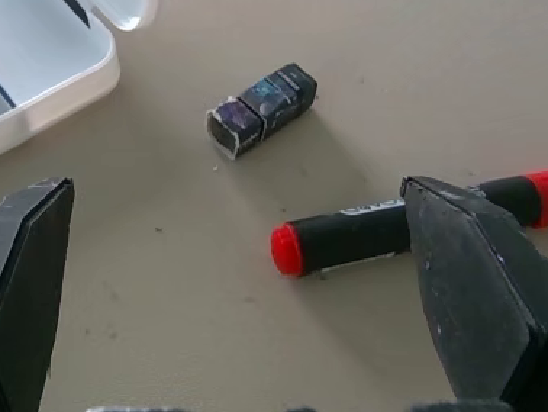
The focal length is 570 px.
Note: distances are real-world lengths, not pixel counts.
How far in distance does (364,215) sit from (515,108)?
10.2 cm

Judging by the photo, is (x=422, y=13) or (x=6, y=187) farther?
(x=422, y=13)

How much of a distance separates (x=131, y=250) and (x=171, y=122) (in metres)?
0.058

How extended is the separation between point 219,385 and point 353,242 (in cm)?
6.1

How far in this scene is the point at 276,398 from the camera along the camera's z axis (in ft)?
0.586

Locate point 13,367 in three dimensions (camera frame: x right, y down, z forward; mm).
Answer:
(-39, 24, 83)

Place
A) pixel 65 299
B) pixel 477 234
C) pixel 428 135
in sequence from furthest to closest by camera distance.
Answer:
pixel 428 135
pixel 65 299
pixel 477 234

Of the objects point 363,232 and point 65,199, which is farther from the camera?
point 363,232

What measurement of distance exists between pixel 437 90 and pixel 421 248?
0.153 meters

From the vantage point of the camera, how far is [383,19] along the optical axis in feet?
0.885

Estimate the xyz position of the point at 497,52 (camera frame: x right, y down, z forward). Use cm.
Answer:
(9.9, -6.9, 26.6)

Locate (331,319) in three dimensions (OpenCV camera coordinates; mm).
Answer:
(18, 37, 194)

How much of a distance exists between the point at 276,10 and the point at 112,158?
11.0 centimetres

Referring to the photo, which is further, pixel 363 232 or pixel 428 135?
pixel 428 135

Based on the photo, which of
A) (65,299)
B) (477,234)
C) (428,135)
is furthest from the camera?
(428,135)

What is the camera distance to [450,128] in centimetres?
24.1

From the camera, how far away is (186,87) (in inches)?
9.28

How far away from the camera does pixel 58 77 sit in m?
0.225

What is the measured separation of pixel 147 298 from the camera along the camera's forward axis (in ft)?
0.618

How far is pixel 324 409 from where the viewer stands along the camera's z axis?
17.9cm

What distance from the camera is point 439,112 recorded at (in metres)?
0.244

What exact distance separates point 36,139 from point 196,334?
3.92 inches

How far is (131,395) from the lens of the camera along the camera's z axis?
17.2cm
